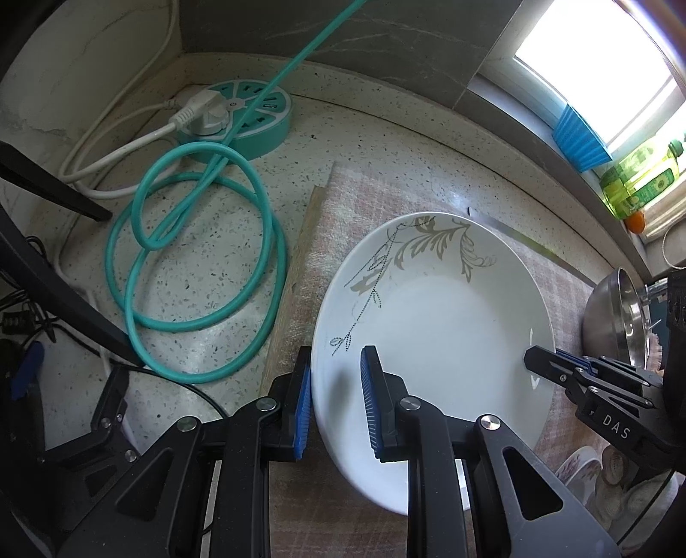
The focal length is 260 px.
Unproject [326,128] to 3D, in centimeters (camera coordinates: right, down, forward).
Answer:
(-1.2, -16.6, 24.4)

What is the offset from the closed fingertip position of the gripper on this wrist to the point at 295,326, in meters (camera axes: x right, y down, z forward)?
(-0.022, -0.014, 0.001)

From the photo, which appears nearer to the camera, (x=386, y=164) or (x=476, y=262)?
(x=476, y=262)

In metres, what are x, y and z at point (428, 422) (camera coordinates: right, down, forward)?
(0.026, 0.040, 0.066)

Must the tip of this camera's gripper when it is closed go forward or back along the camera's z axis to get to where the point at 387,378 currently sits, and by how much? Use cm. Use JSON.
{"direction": "back", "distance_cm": 3.6}

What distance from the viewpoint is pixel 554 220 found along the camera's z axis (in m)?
0.310

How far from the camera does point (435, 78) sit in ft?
0.697

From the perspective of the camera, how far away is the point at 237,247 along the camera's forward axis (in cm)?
18.1

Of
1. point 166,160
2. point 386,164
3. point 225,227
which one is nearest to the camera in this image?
point 166,160

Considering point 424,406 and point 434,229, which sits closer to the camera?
point 424,406

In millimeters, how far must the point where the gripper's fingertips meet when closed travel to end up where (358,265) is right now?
46

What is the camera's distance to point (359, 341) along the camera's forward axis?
13.9 centimetres

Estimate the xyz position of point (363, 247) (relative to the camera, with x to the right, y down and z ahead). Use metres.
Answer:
(0.013, -0.019, 0.133)

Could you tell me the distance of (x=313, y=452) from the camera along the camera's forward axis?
0.120 meters

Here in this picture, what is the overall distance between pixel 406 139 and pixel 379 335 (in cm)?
24.0

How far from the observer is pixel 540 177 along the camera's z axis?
10.66 inches

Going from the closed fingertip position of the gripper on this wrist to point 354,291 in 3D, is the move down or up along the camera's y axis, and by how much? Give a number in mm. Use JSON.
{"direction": "up", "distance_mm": 32}

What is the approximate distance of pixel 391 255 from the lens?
0.492 feet

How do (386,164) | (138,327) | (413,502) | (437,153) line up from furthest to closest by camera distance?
(437,153) → (386,164) → (138,327) → (413,502)

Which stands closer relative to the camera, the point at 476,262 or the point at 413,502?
the point at 413,502

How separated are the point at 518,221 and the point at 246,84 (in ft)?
1.185

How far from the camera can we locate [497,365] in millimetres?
160

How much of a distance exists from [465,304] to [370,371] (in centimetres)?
10.4

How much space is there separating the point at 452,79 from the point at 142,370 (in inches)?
15.45

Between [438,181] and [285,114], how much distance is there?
171mm

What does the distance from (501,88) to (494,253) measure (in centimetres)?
33.0

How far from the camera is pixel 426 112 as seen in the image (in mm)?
248
